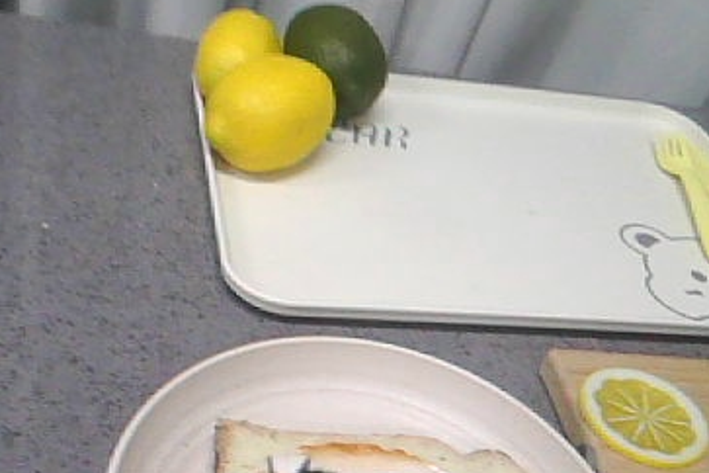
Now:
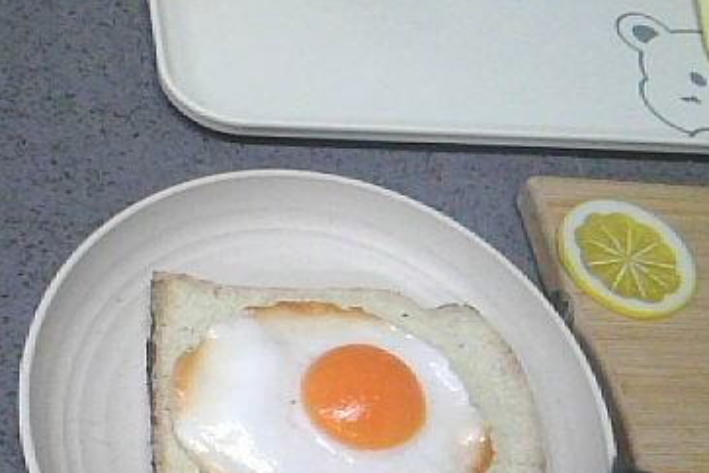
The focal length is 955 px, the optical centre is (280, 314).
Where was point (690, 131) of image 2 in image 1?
[695, 318]
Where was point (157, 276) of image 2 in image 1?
[220, 422]
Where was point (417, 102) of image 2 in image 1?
[444, 292]
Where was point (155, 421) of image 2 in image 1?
out of view
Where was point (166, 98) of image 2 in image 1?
[228, 287]
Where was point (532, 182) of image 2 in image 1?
[552, 354]
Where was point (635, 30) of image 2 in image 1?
[638, 237]
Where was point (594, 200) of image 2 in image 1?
[610, 368]
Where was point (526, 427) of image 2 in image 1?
out of view
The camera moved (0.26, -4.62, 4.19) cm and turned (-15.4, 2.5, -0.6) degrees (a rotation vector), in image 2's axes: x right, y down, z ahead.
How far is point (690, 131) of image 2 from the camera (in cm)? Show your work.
Match in image 1: (695, 318)
Lens distortion: small
With the camera's turn undone = (695, 318) rotated by (15.4, -2.5, 0.6) degrees = (661, 62)
Disparity in y = 62 - 131 = -69 px
Pixels from centre = 62 - 314 = -252 px
Depth = (focal length × move down - pixels from centre × move ahead) / disparity = (955 × (-4.62) - (-252) × 4.19) / (-69) = (-4412.1 - (-1055.88)) / (-69) = -3356.22 / (-69) = 48.6 cm
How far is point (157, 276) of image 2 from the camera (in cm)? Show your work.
Match in image 1: (220, 422)
Lens distortion: small
With the camera's turn undone = (220, 422) rotated by (15.4, -2.5, 0.6) degrees = (178, 163)
Disparity in y = 163 - 276 = -113 px
Pixels from centre = 163 - 314 = -151 px
Depth = (focal length × move down - pixels from centre × move ahead) / disparity = (955 × (-4.62) - (-151) × 4.19) / (-113) = (-4412.1 - (-632.69)) / (-113) = -3779.41 / (-113) = 33.4 cm
